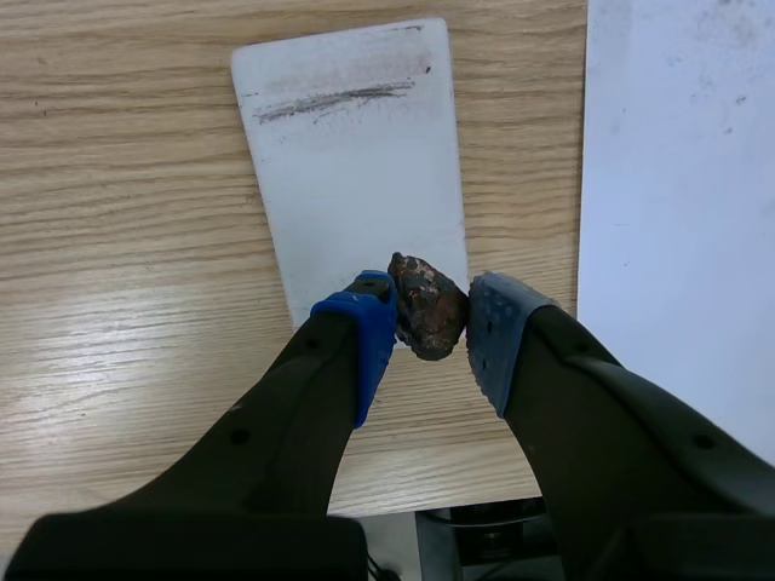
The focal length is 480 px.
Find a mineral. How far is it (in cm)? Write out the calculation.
Location: (425, 303)
Opposite edges: (424, 260), (438, 360)
Span in the image = √((438 - 424)² + (360 - 260)²) = 101 px
Actual span ≈ 2.9 cm
Depth = focal length × actual span / span in the image = 480 × 2.9 / 101 = 13.8 cm
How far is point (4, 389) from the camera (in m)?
0.18
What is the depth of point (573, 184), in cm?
15.8
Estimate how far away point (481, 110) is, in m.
0.15
